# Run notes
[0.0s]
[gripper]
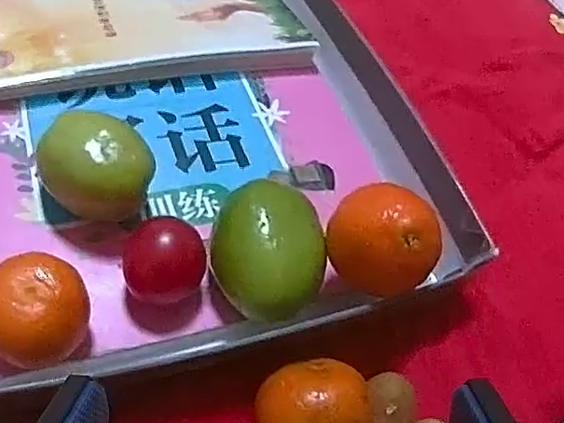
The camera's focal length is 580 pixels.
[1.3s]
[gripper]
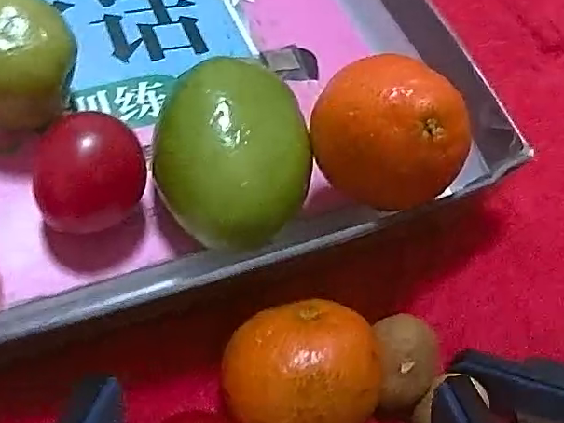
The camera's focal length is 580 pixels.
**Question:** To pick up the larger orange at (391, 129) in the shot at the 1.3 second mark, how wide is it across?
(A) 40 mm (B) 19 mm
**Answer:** A

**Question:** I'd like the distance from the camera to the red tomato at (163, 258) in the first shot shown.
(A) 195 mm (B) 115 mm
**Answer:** A

